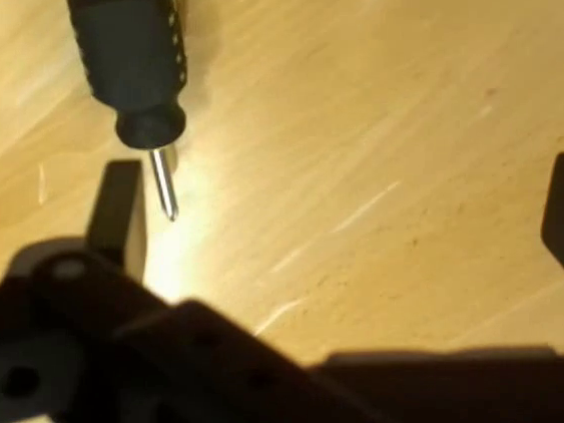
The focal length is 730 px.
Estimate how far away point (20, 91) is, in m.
0.29
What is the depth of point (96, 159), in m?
0.32
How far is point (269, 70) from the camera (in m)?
0.30
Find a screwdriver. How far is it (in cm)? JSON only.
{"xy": [127, 41], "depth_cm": 25.1}
